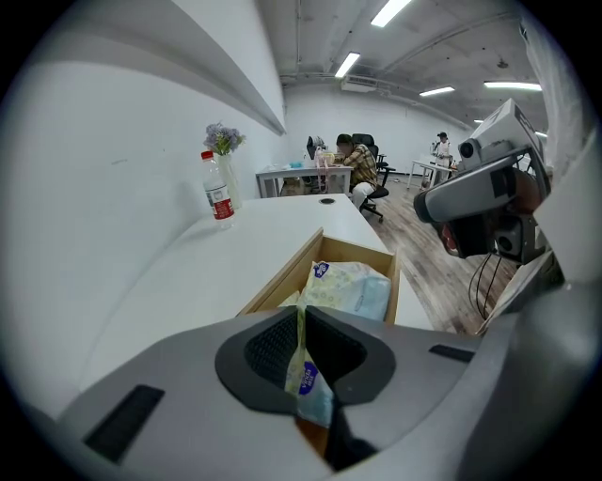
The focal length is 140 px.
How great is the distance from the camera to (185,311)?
191 mm

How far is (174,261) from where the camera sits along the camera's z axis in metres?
0.298

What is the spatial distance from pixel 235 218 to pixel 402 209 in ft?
8.726

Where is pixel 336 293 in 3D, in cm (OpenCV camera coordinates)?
(3.8, 5.4, 13.6)

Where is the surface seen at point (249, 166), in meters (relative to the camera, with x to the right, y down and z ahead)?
(-0.454, -0.680, 1.191)

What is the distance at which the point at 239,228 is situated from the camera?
0.413m

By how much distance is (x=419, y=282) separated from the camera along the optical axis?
0.986 m

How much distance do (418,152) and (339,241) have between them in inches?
247.01

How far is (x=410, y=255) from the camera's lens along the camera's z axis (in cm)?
125.9

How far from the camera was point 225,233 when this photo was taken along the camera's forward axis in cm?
39.6

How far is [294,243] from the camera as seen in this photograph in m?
0.332

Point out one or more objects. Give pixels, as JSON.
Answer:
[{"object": "tissue pack", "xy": [306, 383]}]

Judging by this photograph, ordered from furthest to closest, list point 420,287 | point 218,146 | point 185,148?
1. point 420,287
2. point 185,148
3. point 218,146

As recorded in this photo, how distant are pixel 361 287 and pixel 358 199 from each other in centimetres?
171.7

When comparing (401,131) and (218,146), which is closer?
(218,146)

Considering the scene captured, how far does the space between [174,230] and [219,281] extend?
0.333 m

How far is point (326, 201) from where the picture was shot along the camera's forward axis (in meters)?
0.544

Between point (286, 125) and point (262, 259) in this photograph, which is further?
point (286, 125)
